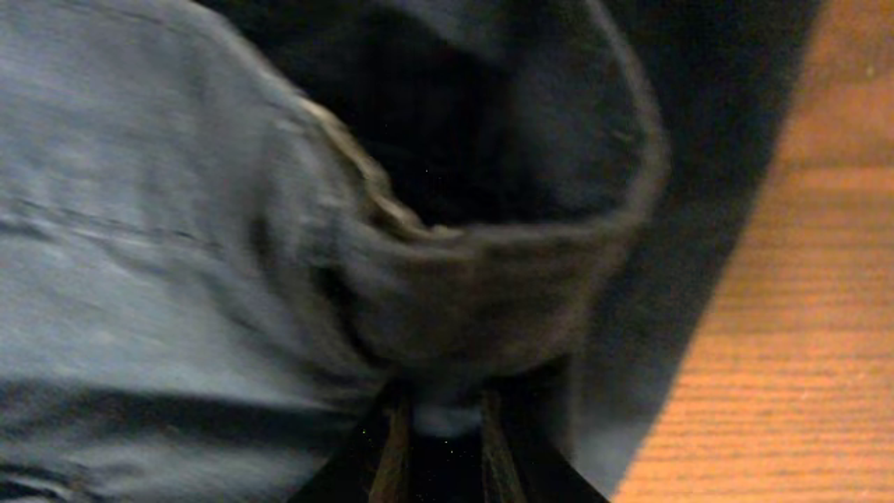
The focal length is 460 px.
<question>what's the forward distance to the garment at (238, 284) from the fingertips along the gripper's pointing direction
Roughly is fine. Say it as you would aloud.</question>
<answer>Two centimetres.</answer>
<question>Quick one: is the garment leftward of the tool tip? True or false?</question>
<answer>True.</answer>
